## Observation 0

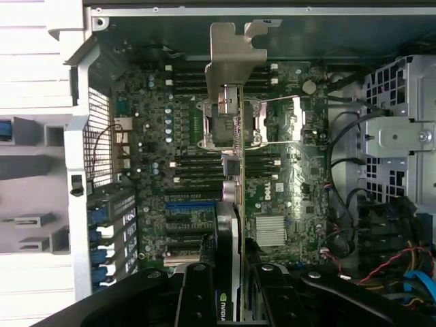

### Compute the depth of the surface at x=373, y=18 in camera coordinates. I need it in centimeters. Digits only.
25.4

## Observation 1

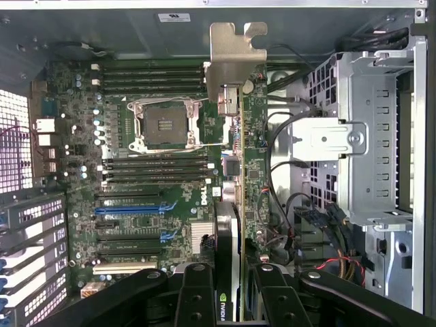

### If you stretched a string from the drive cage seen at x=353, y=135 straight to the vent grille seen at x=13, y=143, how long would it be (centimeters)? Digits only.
38.7

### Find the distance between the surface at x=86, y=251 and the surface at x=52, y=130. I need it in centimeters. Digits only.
17.4

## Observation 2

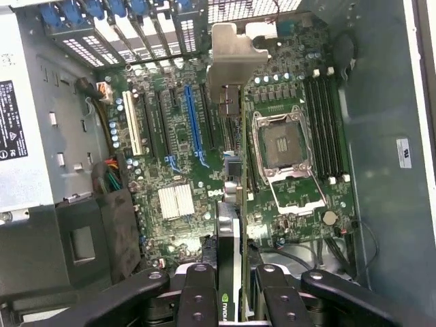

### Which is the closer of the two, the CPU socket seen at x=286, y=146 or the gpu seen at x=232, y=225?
gpu

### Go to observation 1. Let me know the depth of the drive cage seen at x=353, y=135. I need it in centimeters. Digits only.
30.2

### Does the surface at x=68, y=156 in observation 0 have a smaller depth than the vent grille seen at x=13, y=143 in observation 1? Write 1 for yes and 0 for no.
1

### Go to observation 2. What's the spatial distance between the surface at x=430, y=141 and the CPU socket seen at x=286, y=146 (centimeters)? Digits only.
17.0

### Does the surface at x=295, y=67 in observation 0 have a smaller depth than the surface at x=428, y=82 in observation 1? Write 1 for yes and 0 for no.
0

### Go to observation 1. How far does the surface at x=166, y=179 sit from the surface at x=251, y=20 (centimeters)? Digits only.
22.4

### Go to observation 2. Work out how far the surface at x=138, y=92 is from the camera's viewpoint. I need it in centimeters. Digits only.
36.2

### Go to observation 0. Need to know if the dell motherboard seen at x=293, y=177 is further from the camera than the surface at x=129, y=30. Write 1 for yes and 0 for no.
1

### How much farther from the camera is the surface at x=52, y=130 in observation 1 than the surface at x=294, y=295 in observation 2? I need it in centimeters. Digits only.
25.6

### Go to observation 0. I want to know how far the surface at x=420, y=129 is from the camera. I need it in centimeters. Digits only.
32.0

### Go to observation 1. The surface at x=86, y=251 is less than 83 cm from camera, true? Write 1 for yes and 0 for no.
1

